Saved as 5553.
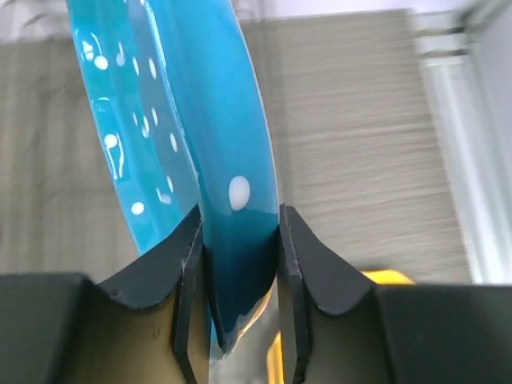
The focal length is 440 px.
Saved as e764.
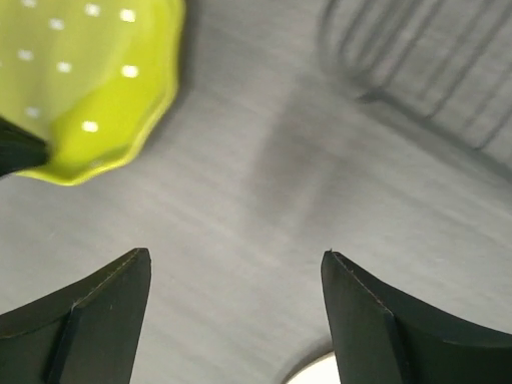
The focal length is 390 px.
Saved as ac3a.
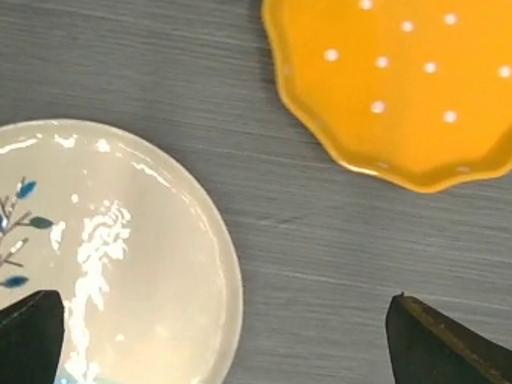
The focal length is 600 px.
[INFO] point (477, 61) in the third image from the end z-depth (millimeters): 540
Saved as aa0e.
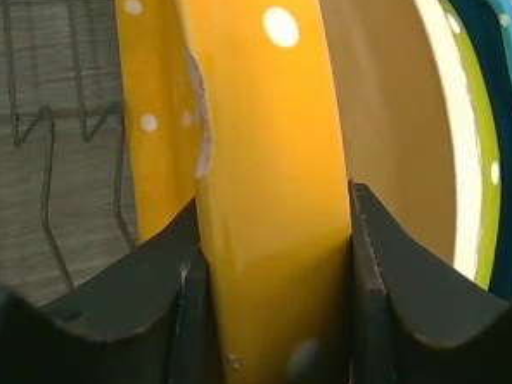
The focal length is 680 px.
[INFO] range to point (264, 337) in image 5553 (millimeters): 432
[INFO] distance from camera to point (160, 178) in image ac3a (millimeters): 351
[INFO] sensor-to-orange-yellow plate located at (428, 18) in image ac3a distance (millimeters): 371
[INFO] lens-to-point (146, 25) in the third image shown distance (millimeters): 354
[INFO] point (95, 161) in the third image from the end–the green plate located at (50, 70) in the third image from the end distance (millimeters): 73
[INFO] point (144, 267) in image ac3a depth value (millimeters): 349
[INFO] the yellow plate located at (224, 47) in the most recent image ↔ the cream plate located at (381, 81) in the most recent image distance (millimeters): 88
